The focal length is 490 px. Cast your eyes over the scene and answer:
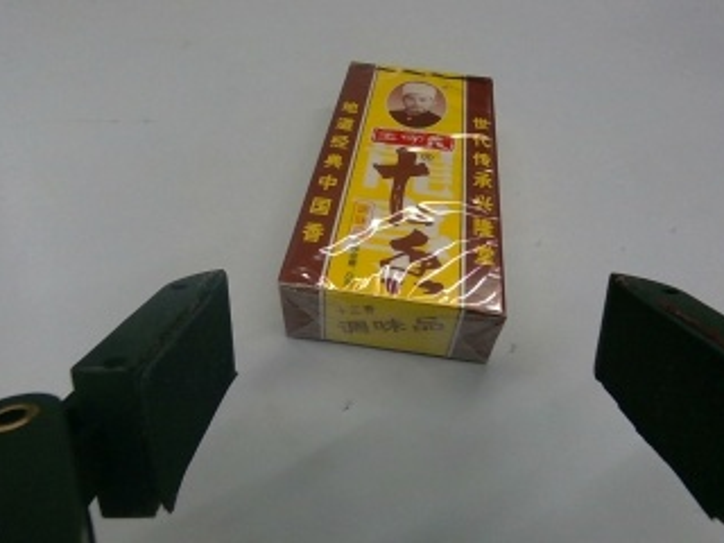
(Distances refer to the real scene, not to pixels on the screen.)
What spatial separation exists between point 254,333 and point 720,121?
23.6cm

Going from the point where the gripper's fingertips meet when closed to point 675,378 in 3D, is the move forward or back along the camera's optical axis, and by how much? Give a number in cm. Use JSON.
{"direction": "back", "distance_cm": 3.8}

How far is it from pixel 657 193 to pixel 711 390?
0.489 feet

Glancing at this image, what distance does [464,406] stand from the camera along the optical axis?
133 mm

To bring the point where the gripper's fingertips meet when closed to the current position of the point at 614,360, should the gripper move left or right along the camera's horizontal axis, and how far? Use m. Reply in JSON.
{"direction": "right", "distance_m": 0.036}

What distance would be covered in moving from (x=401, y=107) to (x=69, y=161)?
0.130 m

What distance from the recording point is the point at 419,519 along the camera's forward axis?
114 mm

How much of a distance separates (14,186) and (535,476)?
198mm

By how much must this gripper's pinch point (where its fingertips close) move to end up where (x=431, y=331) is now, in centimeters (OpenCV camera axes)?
(0.8, 0.9, 1.8)

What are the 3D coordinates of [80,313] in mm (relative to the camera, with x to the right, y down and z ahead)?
(-84, 12, 146)

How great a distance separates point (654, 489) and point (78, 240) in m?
0.185

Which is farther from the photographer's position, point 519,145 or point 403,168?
point 519,145

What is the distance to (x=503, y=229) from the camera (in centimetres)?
17.6

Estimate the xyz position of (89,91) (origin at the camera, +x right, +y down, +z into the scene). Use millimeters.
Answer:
(-123, -81, 222)

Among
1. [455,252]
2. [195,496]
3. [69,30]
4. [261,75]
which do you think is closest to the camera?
[195,496]

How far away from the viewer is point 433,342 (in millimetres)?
136

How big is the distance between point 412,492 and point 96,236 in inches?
5.12

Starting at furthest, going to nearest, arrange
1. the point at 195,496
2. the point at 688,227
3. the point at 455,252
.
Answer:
1. the point at 688,227
2. the point at 455,252
3. the point at 195,496

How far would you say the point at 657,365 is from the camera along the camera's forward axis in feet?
0.260

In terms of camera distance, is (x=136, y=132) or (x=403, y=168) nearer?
(x=403, y=168)

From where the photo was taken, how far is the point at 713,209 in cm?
18.8

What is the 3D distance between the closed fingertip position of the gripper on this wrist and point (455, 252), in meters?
0.030

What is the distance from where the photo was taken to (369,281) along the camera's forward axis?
127 millimetres

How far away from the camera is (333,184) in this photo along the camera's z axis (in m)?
0.151

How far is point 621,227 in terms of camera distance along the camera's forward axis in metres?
0.180

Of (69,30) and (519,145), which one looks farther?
(69,30)

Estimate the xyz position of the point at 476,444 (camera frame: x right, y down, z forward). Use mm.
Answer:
(29, 45, 126)
